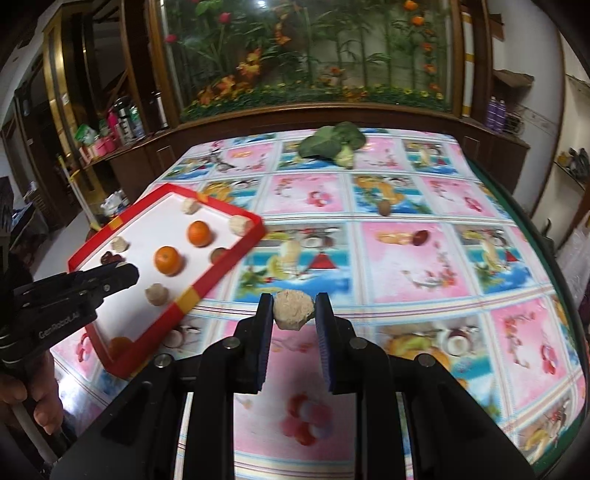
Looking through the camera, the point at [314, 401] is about 14.2 cm away.
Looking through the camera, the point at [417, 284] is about 20.7 cm away.
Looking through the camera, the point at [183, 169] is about 48.6 cm away.
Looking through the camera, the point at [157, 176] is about 124.7 cm away.
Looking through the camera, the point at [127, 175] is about 122.2 cm away.
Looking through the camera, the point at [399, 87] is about 93.3 cm away.
